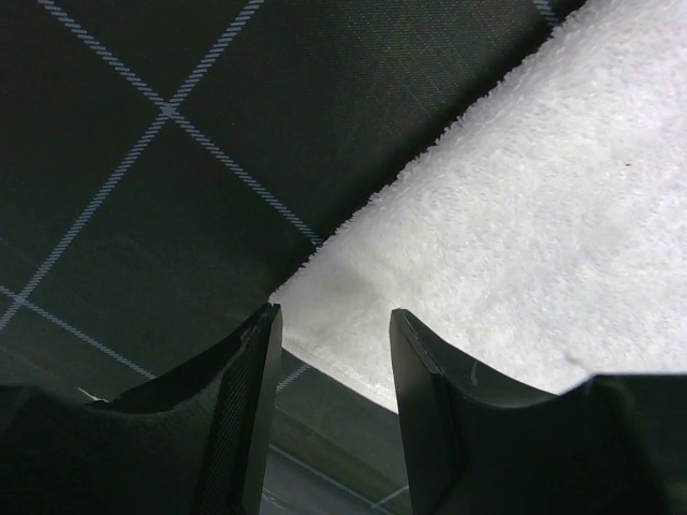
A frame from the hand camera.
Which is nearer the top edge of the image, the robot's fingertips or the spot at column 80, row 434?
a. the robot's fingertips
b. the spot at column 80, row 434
a
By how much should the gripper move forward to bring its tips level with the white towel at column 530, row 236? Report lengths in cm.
2.5cm
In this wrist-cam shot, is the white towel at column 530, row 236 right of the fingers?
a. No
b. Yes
b
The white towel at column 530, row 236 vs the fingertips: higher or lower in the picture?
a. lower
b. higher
b
